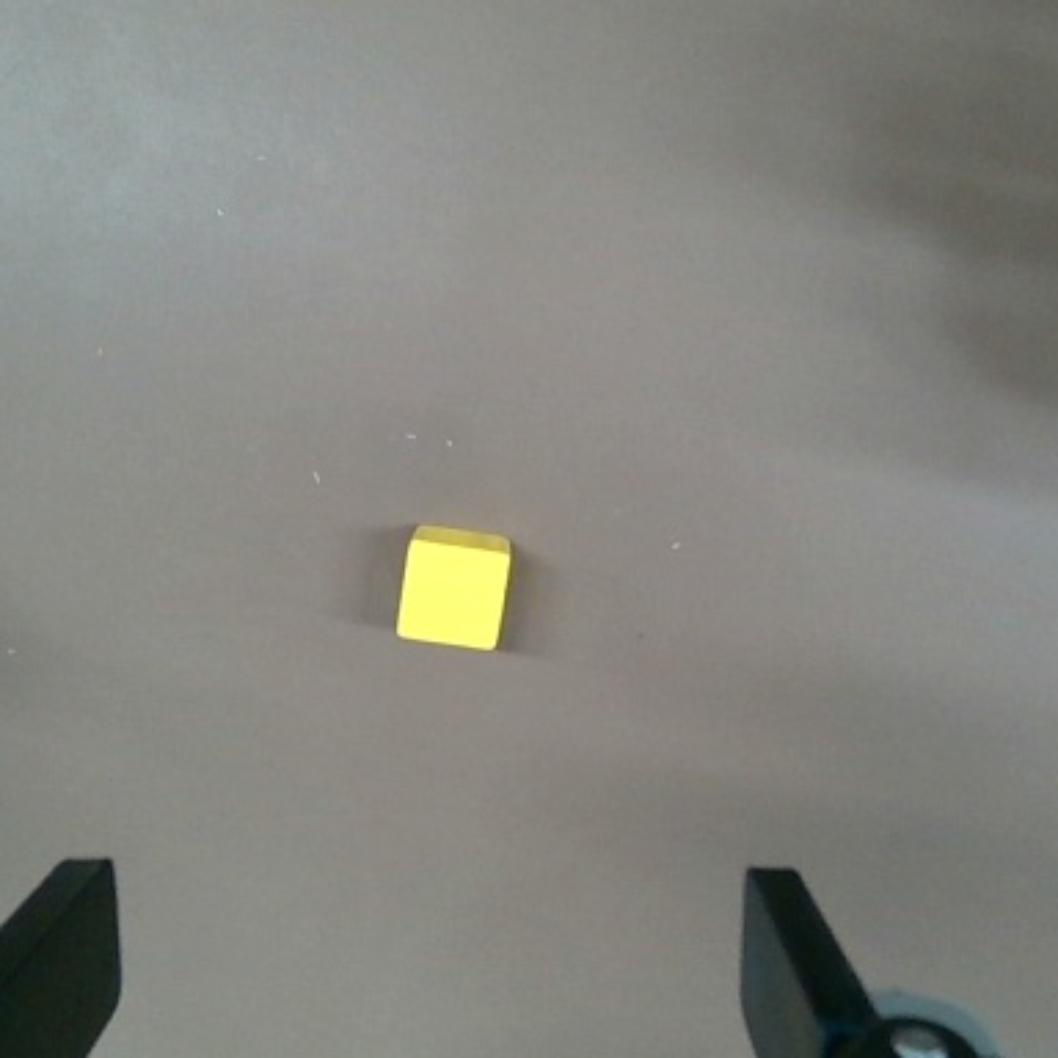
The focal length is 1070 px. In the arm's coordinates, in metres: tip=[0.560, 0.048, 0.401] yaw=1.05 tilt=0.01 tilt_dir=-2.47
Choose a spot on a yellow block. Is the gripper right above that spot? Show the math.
Yellow block: at (458, 568)
Going straight down, the gripper lands at: (490, 542)
Offset right in the picture ≈ -0.015 m
Offset up in the picture ≈ -0.010 m
Picture right, in the arm's axes = (cos(yaw), sin(yaw)) = (cos(1.05), sin(1.05)) = (0.498, 0.867)
Picture up, in the arm's axes = (-sin(yaw), cos(yaw)) = (-0.867, 0.498)
Move = offset right * picture right + offset up * picture up = -0.015 * (0.498, 0.867) + (-0.010) * (-0.867, 0.498) = (0.001, -0.018) m
New position = tip + move = (0.560, 0.048) + (0.001, -0.018) = (0.561, 0.030) m
Distance to move = sqrt(0.001^2 + (-0.018)^2) = 0.018 m
Lined up (within 0.02 m)? 0.018 < 0.02, so yes
